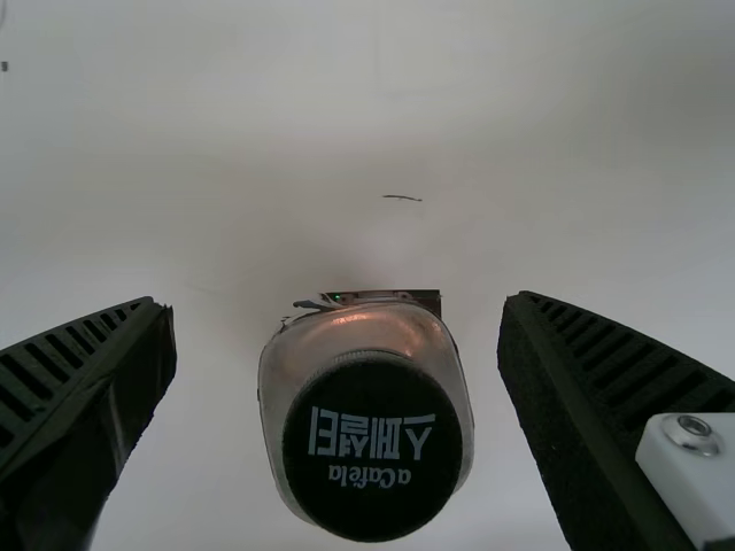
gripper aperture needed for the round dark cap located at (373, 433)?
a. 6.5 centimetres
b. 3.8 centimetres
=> b.
